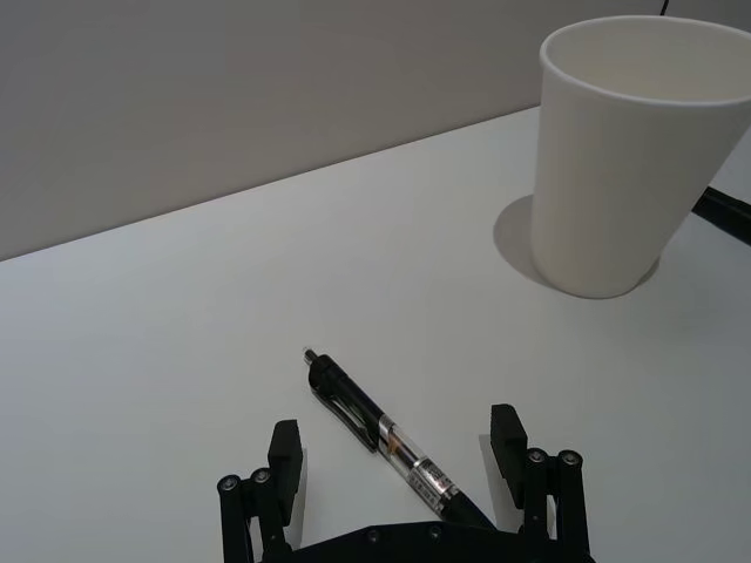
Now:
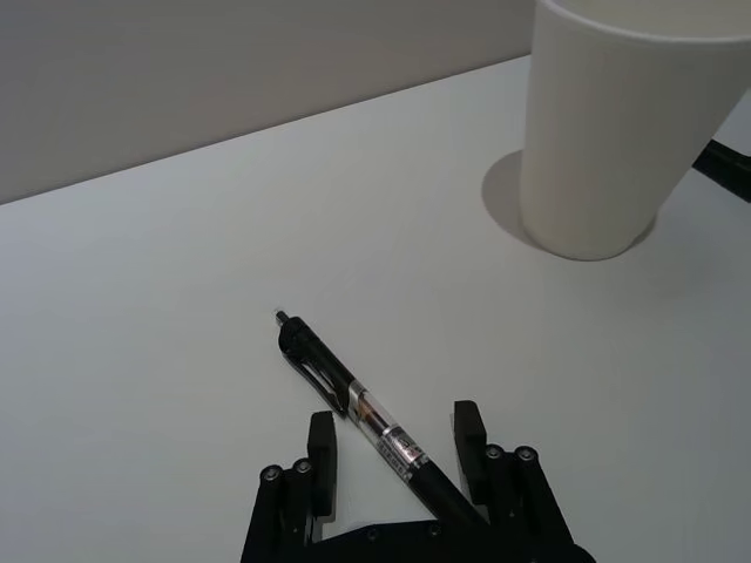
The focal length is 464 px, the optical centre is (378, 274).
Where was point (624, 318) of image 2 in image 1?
[636, 353]
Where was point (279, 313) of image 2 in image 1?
[308, 352]
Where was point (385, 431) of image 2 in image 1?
[415, 463]
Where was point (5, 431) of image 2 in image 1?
[48, 466]
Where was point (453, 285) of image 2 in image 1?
[471, 323]
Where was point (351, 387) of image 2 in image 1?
[381, 422]
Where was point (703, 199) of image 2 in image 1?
[703, 240]
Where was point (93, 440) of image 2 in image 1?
[132, 475]
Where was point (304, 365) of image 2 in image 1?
[334, 401]
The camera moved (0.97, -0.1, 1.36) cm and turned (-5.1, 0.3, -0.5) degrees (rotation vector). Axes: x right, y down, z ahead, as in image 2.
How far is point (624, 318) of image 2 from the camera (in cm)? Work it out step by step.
Match in image 1: (636, 353)
Lens distortion: small
With the camera's turn undone = (636, 353) rotated by (5.1, -0.3, 0.5) degrees = (629, 313)
Parallax in x = 629 - 624 = 5 px, too small to triangulate
Estimated depth: about 20.6 cm
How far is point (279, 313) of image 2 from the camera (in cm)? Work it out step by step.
Match in image 1: (308, 352)
Lens distortion: small
With the camera's turn undone = (308, 352) rotated by (5.1, -0.3, 0.5) degrees = (306, 309)
Parallax in x = 306 - 279 = 27 px
Pixels from centre = 306 - 378 = -72 px
Depth = (focal length * move right - pixels from centre * move ahead) / parallax = (464 * 0.97 - (-72) * 1.36) / 27 = (450.08 - (-97.92)) / 27 = 548 / 27 = 20.3 cm
